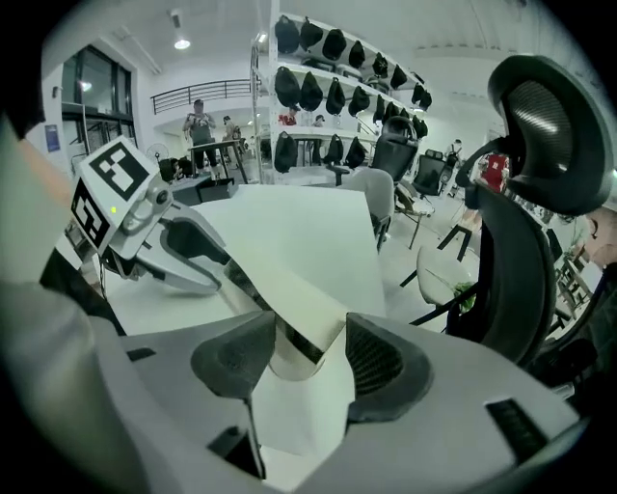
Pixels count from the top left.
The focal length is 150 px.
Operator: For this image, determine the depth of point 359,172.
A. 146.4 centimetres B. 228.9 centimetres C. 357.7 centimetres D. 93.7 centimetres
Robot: D. 93.7 centimetres
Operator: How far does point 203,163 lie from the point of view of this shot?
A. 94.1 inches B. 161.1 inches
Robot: A. 94.1 inches
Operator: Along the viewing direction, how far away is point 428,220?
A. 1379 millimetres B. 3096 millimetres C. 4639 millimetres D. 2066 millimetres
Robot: D. 2066 millimetres
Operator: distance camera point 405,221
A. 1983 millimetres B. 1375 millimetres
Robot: A. 1983 millimetres
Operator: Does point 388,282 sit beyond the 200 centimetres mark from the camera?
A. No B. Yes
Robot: A. No
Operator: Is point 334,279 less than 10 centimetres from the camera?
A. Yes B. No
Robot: B. No
